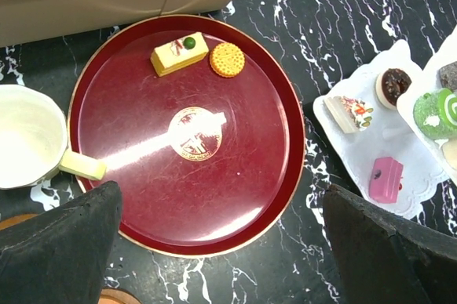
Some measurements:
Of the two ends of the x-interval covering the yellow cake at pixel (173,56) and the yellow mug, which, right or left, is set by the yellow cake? right
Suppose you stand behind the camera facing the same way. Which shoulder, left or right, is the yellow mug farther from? right
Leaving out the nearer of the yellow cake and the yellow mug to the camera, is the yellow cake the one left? yes
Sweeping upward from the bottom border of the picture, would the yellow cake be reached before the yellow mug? no
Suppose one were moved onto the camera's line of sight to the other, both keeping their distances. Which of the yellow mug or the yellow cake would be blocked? the yellow cake
